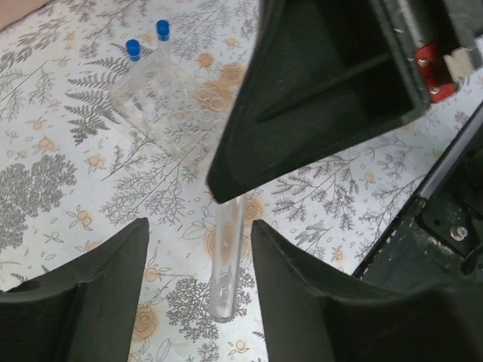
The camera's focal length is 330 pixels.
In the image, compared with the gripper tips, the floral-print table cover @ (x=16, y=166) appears higher.
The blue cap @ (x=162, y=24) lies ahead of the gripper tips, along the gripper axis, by 22.8cm.
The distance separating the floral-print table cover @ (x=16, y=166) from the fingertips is 27.6cm.
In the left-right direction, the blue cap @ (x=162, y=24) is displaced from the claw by 3.8cm left.
